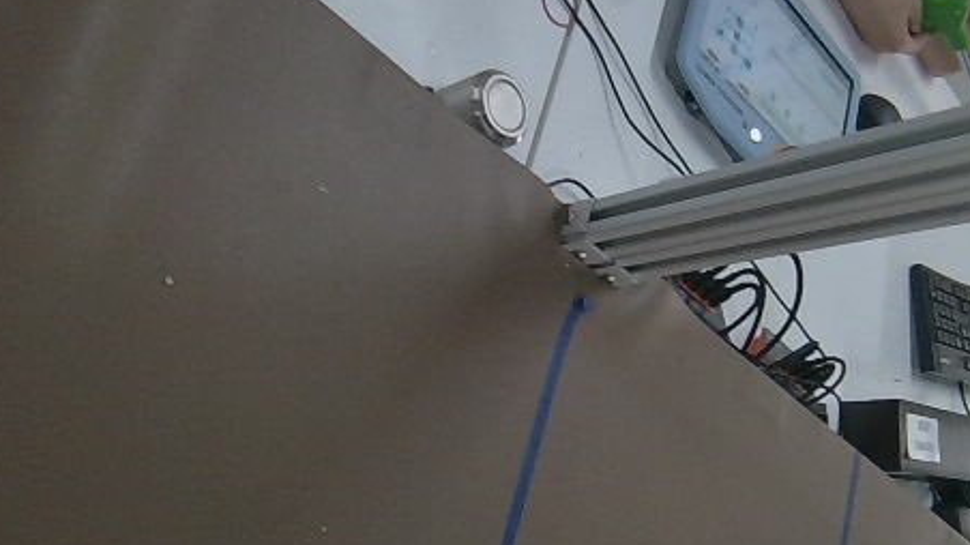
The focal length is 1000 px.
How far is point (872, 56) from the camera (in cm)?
129.5
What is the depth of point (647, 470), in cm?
72.5
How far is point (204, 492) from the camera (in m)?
0.489
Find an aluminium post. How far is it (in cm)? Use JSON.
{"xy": [878, 189], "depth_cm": 53.1}
